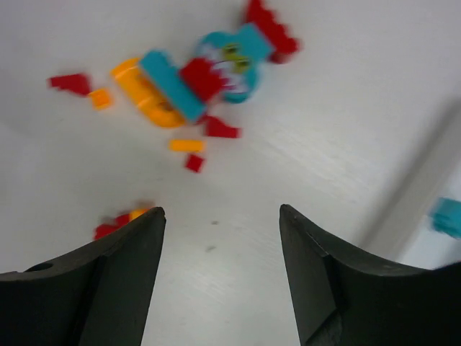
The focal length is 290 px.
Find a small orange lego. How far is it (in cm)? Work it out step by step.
Pixel: (101, 99)
Endpoints: (97, 89), (104, 108)
Span in the image = √((104 - 97)² + (108 - 89)²) = 20 px
Physical span ≈ 1.8 cm
Depth = focal length × physical span / span in the image = 290 × 1.8 / 20 = 26.1 cm
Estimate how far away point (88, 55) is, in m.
0.270
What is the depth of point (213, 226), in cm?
29.2
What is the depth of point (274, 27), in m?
0.246
